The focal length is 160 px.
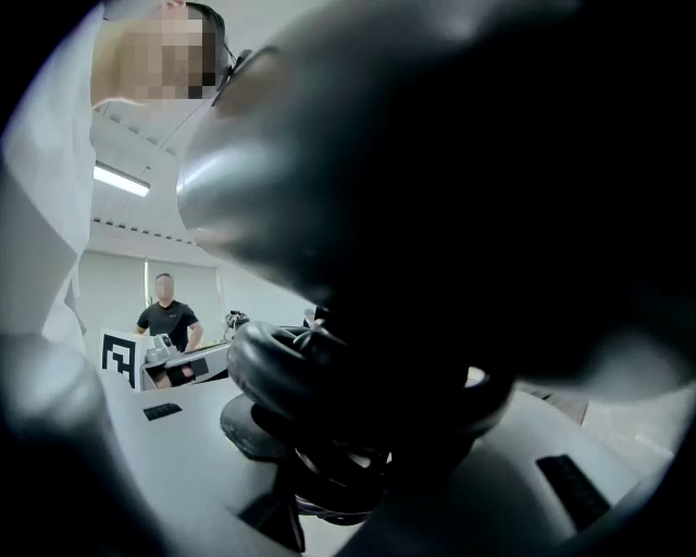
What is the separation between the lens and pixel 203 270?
329.2cm

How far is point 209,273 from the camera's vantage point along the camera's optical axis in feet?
11.16

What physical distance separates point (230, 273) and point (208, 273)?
574 millimetres

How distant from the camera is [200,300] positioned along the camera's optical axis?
316.0cm

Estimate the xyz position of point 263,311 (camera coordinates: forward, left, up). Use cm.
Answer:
(435.6, 243.3, -87.3)

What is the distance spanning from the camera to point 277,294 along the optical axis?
432.6 cm

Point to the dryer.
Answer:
(457, 197)

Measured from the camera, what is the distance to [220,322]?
3.47 meters

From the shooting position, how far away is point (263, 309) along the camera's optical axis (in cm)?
435.9

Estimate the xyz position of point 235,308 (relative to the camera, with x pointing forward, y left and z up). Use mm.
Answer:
(3834, 3009, -723)

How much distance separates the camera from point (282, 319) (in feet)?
14.07

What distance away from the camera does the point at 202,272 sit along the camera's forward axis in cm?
327.2
